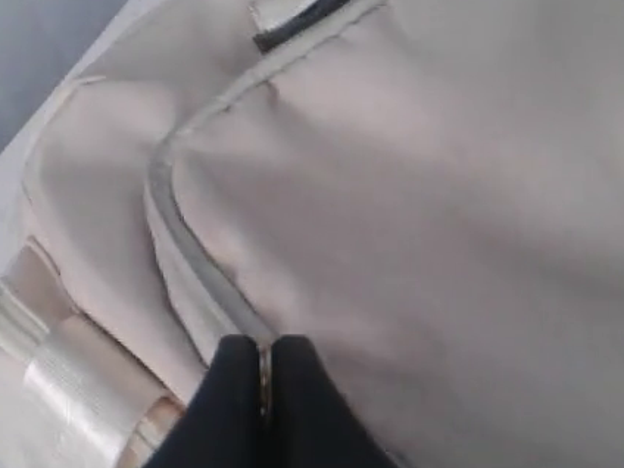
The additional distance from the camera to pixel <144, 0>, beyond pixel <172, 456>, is 55 cm.
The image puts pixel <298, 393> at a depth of 10 cm.
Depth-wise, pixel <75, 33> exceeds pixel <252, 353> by 51 cm.
